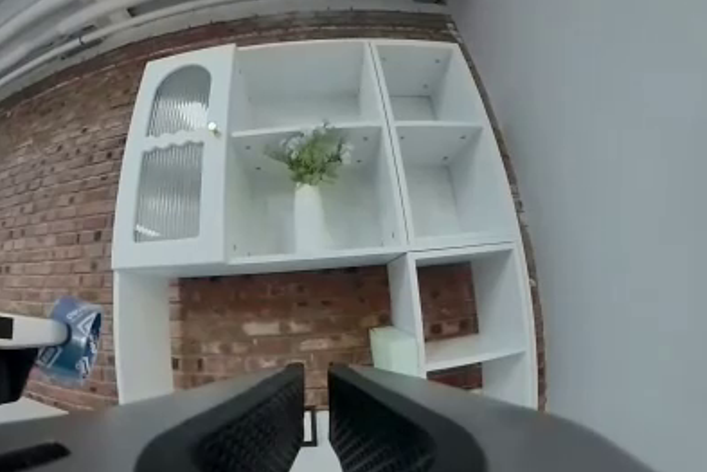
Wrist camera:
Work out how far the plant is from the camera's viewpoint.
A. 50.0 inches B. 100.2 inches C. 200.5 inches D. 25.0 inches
D
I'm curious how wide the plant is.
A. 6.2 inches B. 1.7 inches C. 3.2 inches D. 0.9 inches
A
